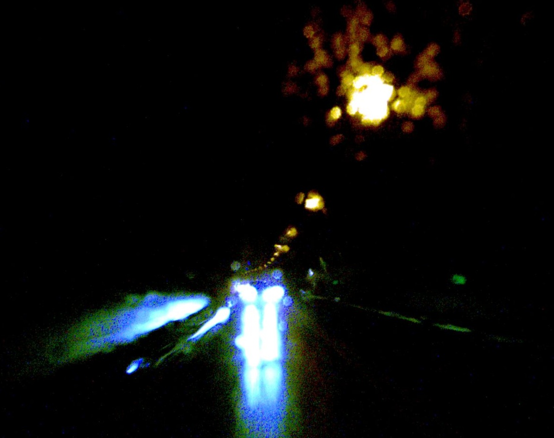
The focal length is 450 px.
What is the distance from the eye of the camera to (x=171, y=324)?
15628 mm

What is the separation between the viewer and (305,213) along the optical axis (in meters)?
24.1

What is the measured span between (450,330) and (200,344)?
7.06 meters

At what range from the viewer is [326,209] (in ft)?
75.1

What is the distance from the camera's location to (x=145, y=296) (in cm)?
1308

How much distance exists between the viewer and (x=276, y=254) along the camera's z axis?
63021mm

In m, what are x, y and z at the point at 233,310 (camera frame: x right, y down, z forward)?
(-2.65, 5.35, 26.26)

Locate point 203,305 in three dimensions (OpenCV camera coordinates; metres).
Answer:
(-4.13, 4.76, 24.60)

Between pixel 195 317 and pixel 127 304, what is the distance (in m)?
8.47

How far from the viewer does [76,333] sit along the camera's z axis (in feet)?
26.2

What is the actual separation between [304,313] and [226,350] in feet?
34.1

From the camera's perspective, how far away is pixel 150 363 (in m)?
8.73

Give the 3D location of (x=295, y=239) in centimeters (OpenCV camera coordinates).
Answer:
(156, 188, 4087)

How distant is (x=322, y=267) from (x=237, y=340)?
128 feet

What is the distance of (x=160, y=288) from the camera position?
15.1 m

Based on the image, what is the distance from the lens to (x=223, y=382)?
733 cm

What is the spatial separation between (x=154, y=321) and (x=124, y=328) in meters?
3.00
